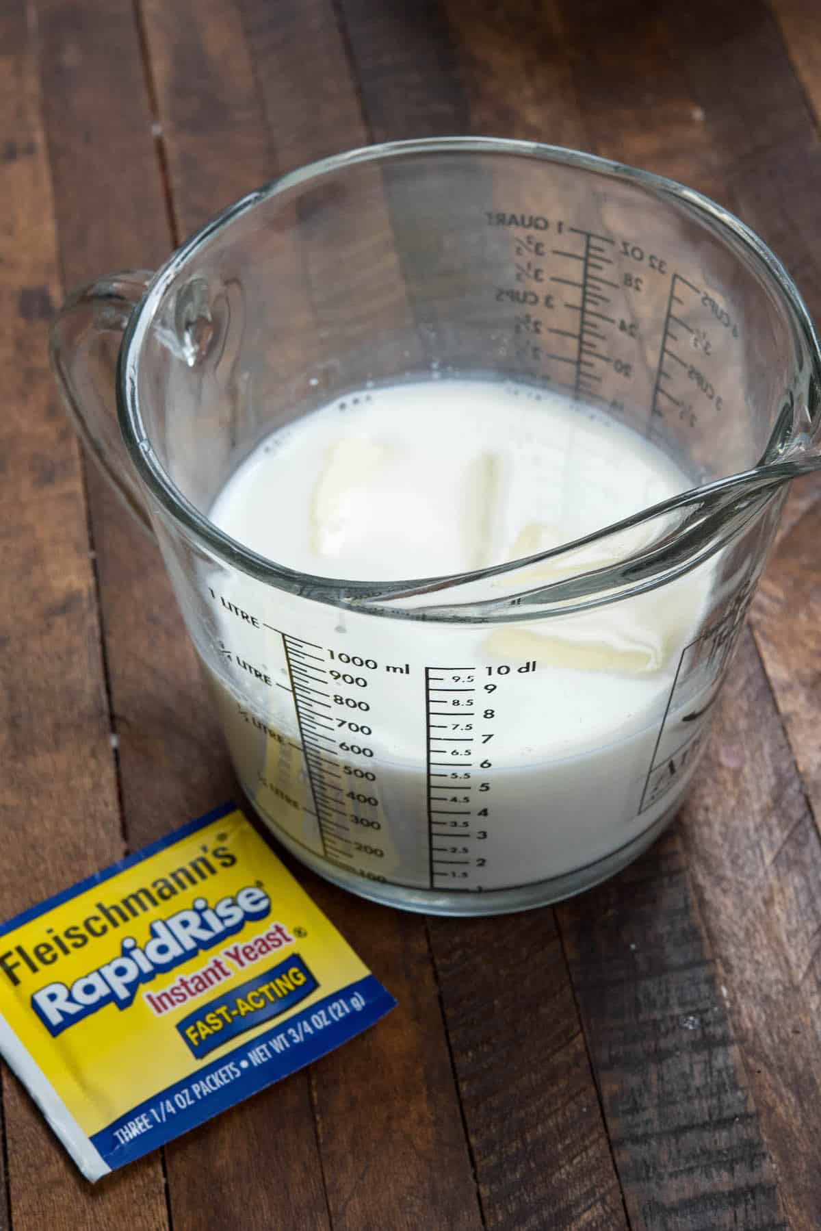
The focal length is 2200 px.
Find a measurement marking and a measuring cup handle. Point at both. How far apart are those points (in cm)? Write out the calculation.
Measurement marking: at (304, 754), depth: about 48.0 cm
Measuring cup handle: at (96, 373), depth: about 52.6 cm
Gap in the image plane: about 10.2 cm
Depth gap = 52.6 - 48.0 = 4.6 cm
Straight-line distance = sqrt(gap in the image plane^2 + depth gap^2) = sqrt(10.2^2 + 4.6^2) = 11.2 cm
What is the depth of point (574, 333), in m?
0.56
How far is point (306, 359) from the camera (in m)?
0.57
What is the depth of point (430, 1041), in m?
0.51
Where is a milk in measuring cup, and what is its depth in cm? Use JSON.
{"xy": [452, 693], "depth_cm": 45.1}
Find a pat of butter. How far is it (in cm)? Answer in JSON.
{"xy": [343, 491], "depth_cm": 53.3}
